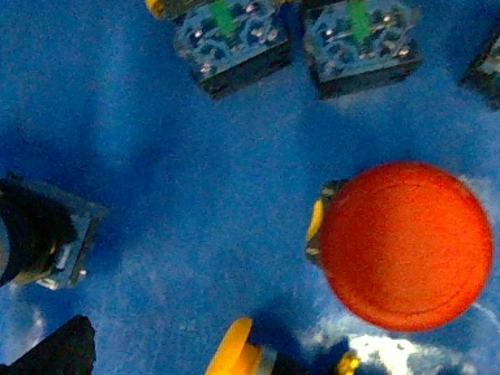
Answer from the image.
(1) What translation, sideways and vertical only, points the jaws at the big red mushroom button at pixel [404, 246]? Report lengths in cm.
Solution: right by 2.4, up by 0.7
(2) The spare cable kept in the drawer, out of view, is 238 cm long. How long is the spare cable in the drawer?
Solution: The spare cable is 238 cm long.
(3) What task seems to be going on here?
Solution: Possibly sorting or picking up small parts
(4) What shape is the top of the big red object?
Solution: Its top is round, like a disc.
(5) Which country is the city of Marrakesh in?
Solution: Morocco
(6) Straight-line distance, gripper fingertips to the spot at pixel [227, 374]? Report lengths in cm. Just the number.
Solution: 6.8
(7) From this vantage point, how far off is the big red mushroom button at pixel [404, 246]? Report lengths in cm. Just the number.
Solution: 11.5
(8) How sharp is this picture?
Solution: Rather grainy and a bit blurry
